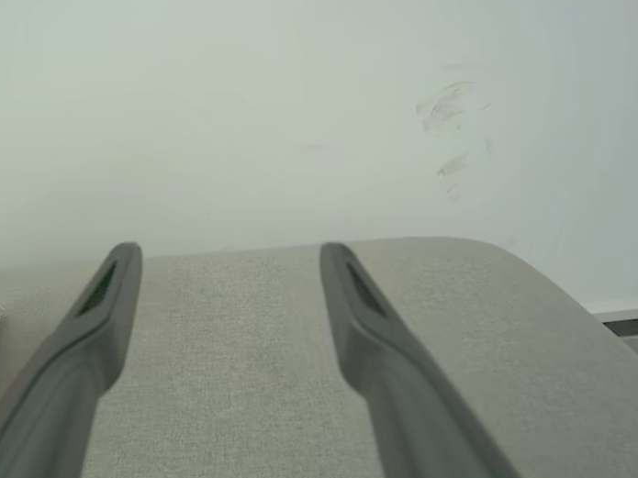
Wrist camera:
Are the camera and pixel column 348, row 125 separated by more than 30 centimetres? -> Yes.
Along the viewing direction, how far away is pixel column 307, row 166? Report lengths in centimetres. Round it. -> 67 centimetres.
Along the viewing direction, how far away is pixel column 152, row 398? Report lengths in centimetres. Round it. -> 30 centimetres.
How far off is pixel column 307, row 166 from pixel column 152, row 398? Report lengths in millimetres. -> 443 millimetres.
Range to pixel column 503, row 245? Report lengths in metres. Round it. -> 0.80 metres.
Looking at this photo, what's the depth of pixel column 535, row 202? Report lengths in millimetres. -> 776 millimetres.
